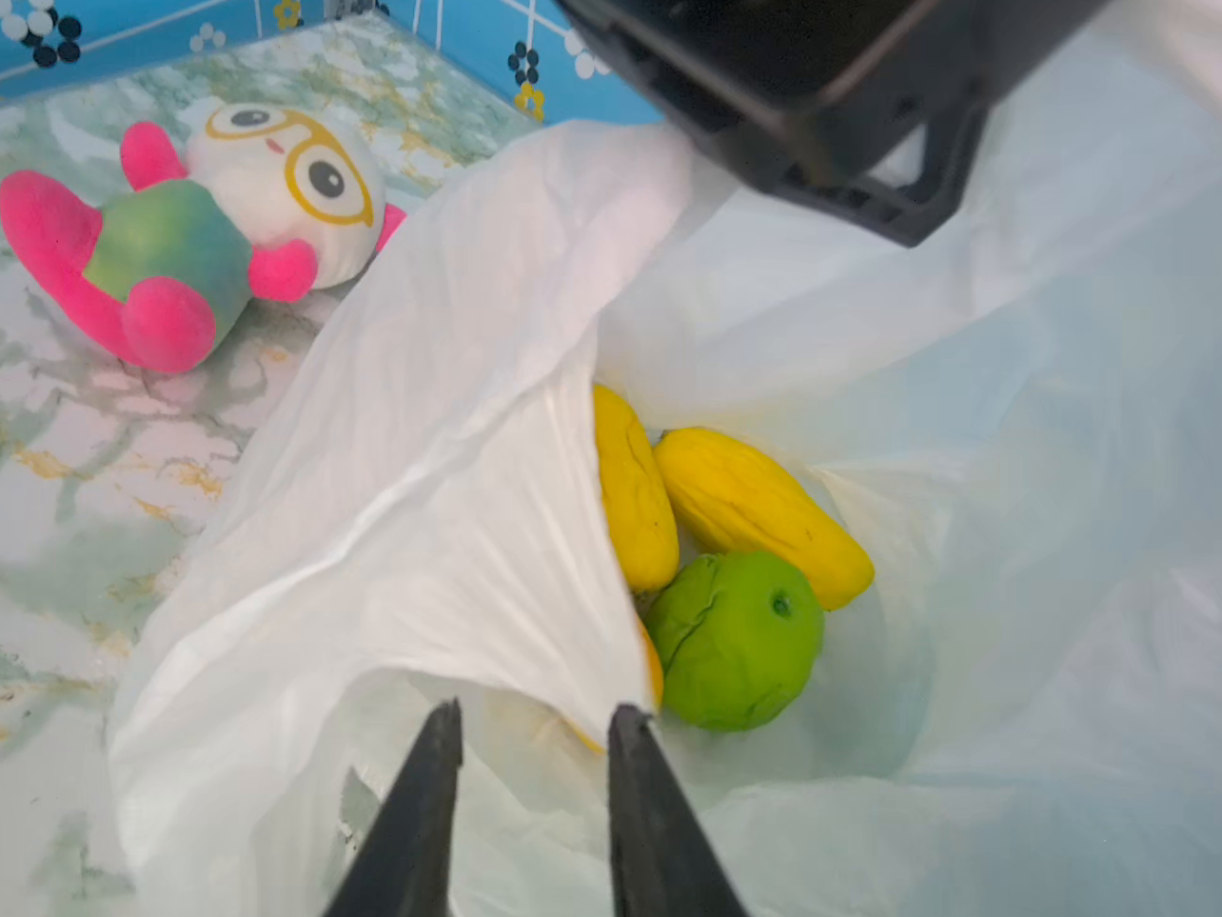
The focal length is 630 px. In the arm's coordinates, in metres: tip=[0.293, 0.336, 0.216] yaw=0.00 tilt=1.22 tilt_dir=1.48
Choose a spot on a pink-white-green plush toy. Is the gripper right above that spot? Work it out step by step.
Pink-white-green plush toy: at (212, 234)
Spot straight below the gripper: (395, 889)
Offset right in the image: about -0.135 m
Offset up in the image: about 0.248 m
Image right, in the arm's axes = (cos(yaw), sin(yaw)) = (cos(0.00), sin(0.00)) = (1.000, 0.000)
Image up, in the arm's axes = (-sin(yaw), cos(yaw)) = (0.000, 1.000)
Move = offset right * image right + offset up * image up = -0.135 * (1.000, 0.000) + 0.248 * (0.000, 1.000) = (-0.135, 0.248) m
New position = tip + move = (0.293, 0.336) + (-0.135, 0.248) = (0.158, 0.584) m
Distance to move = sqrt((-0.135)^2 + 0.248^2) = 0.282 m
Lined up (within 0.02 m)? 0.282 >= 0.02, so no
